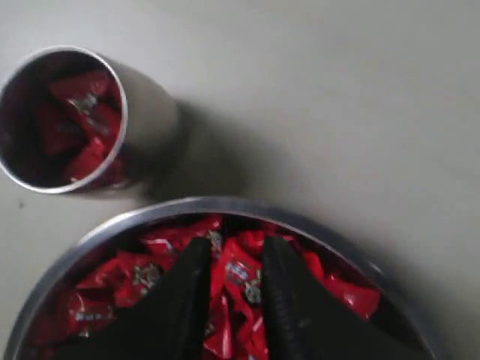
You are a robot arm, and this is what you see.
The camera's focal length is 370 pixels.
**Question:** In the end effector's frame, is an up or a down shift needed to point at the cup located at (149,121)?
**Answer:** up

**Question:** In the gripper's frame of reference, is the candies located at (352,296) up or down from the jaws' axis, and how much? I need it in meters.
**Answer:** down by 0.045

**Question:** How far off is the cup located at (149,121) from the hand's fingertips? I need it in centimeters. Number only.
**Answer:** 8.1

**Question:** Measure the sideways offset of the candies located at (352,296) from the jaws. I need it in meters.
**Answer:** right by 0.053

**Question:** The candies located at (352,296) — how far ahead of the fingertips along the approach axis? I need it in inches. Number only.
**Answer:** 1.4

